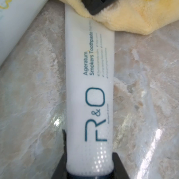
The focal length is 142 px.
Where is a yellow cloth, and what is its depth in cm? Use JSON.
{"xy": [157, 4], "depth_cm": 12.4}
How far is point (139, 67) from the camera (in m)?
0.124
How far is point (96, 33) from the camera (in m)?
0.107
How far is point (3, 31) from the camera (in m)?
0.098
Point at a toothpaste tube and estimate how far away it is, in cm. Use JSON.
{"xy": [88, 85], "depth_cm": 8.9}
